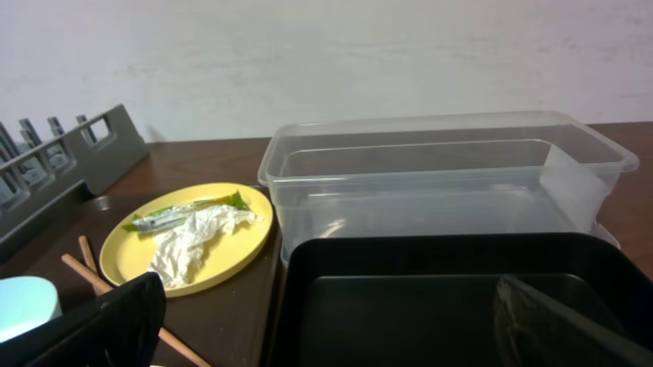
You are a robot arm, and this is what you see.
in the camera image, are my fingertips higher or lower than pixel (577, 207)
lower
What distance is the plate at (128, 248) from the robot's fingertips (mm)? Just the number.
353
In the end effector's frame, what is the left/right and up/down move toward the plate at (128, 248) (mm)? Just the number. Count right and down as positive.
(-221, 149)
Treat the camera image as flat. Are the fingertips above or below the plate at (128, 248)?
below
